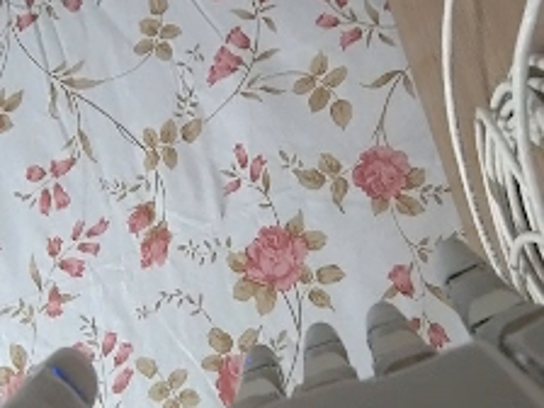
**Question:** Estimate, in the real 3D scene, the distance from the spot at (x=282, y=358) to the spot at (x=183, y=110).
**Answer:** 24.2 cm

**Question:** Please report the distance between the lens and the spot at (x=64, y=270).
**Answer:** 52.0 cm

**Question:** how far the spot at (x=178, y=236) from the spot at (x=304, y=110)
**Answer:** 16.3 cm

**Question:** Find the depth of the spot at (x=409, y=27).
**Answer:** 48.7 cm

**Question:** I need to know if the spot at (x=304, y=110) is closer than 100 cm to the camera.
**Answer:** yes

